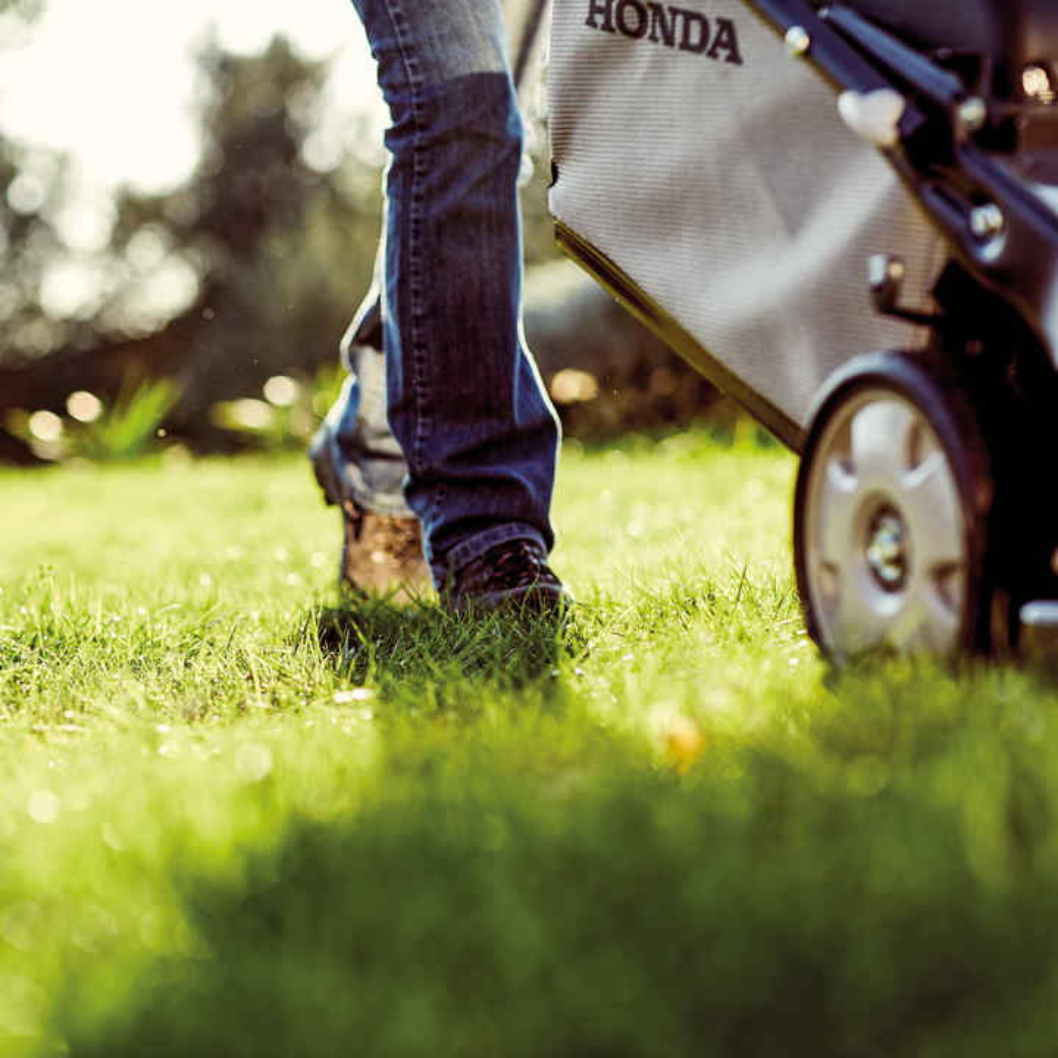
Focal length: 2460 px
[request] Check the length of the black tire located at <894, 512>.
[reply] Roughly 0.22 meters at its longest.
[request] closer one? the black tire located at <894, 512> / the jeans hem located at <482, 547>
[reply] The black tire is in front.
